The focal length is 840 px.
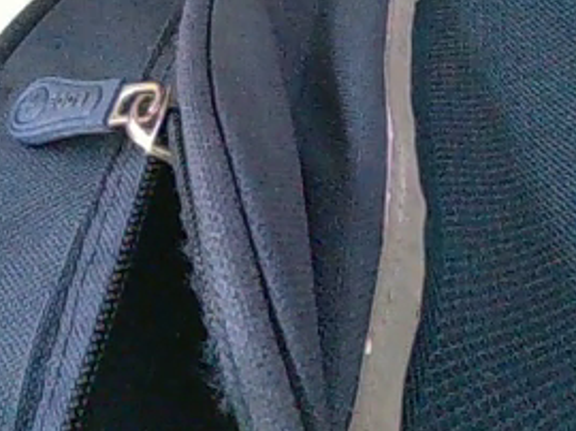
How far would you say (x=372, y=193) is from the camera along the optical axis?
0.155 metres

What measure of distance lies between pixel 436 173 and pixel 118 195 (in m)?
0.069

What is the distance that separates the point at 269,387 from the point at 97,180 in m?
0.068

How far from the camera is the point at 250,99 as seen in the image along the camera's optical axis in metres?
0.117

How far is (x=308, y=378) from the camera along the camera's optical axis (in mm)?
83

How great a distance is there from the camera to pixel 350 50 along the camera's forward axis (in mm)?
180

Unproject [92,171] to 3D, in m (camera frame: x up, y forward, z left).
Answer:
(0.007, 0.139, 0.032)

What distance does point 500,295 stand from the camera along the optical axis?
162 millimetres

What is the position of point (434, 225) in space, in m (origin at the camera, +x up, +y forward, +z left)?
(-0.002, 0.162, -0.028)

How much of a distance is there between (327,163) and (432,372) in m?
0.041

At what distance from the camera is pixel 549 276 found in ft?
0.567

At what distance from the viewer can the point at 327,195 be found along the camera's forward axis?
14.9cm

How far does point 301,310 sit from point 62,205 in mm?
62

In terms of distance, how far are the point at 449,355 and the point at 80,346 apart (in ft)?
0.211

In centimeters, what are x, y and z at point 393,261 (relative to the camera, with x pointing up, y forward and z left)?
(-0.8, 14.9, -1.9)

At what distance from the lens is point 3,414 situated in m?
0.120

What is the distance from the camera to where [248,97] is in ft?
0.381

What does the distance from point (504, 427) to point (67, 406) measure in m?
0.075
